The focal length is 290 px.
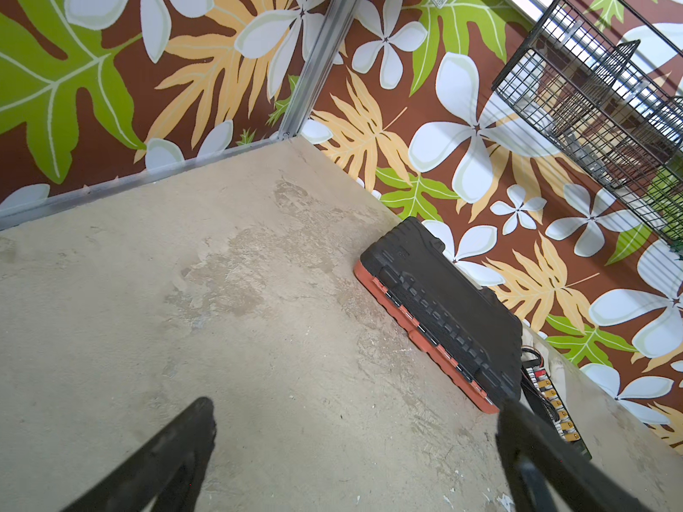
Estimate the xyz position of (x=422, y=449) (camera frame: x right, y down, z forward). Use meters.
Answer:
(0.087, 0.192, 0.305)

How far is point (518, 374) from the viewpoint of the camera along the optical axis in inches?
14.94

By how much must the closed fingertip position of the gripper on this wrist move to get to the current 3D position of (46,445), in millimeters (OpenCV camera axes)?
(-179, 56, 88)

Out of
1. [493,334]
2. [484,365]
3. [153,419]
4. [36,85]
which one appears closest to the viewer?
[153,419]

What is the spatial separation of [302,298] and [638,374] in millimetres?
794

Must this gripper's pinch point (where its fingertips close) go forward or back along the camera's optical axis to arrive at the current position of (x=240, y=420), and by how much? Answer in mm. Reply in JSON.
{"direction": "forward", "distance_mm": 145}

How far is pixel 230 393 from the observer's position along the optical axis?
0.248 m

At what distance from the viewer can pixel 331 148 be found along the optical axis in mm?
665

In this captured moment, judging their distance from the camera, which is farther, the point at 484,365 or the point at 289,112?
the point at 289,112

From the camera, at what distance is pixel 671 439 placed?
0.655m

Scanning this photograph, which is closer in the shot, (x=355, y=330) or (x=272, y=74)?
(x=355, y=330)

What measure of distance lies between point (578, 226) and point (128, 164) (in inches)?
29.73

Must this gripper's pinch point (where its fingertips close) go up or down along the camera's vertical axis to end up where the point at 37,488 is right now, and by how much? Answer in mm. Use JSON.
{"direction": "down", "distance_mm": 71}

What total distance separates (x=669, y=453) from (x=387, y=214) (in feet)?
2.633

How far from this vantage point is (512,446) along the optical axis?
0.280 feet

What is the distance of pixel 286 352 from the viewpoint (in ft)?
0.974

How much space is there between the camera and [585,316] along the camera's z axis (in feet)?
2.016

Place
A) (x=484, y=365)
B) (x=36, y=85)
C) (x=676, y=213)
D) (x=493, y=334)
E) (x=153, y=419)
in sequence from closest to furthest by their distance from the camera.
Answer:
(x=153, y=419) → (x=36, y=85) → (x=484, y=365) → (x=493, y=334) → (x=676, y=213)

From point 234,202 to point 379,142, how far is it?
360 mm

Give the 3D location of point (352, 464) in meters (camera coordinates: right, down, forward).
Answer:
(0.011, 0.175, 0.262)

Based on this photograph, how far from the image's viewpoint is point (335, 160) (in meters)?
0.674

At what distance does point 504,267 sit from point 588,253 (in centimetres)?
15.5

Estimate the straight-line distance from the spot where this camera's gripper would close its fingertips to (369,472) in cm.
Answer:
21.9

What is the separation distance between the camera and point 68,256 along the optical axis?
251 millimetres

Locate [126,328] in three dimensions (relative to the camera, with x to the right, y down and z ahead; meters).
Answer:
(-0.170, 0.054, 0.240)

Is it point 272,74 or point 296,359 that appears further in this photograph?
point 272,74

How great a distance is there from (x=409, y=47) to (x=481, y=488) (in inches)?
25.09
